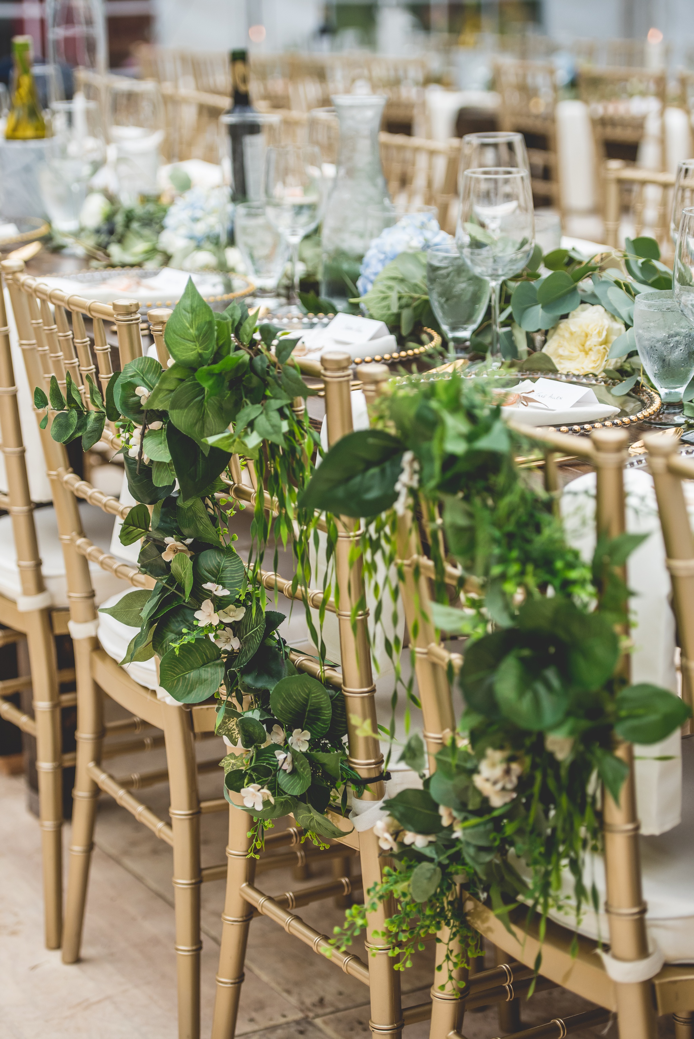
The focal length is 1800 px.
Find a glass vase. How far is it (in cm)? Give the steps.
Location: (352, 195)
Opposite edges: (338, 308), (365, 96)
Apparent size = √((365 - 338)² + (308 - 96)²) = 214 px
Physical size ≈ 31.0 cm
Depth = focal length · physical size / apparent size = 1800 · 31.0 / 214 = 260.7 cm
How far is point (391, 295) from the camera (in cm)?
244.6
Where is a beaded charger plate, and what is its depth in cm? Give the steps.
Location: (600, 387)
Opposite edges: (463, 373), (659, 410)
Apparent size = √((659 - 463)² + (410 - 373)²) = 199 px
Physical size ≈ 23.9 cm
Depth = focal length · physical size / apparent size = 1800 · 23.9 / 199 = 216.2 cm
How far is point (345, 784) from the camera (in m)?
1.978
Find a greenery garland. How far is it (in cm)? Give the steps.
Location: (205, 555)
Opposite edges: (188, 285), (317, 838)
Apparent size = √((317 - 188)² + (838 - 285)²) = 568 px
Physical size ≈ 62.9 cm
Depth = focal length · physical size / apparent size = 1800 · 62.9 / 568 = 199.3 cm
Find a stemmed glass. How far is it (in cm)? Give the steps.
Location: (497, 230)
Opposite edges: (494, 356), (497, 167)
Apparent size = √((497 - 494)² + (356 - 167)²) = 189 px
Physical size ≈ 23.7 cm
Depth = focal length · physical size / apparent size = 1800 · 23.7 / 189 = 225.7 cm
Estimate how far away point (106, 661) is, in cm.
242.0
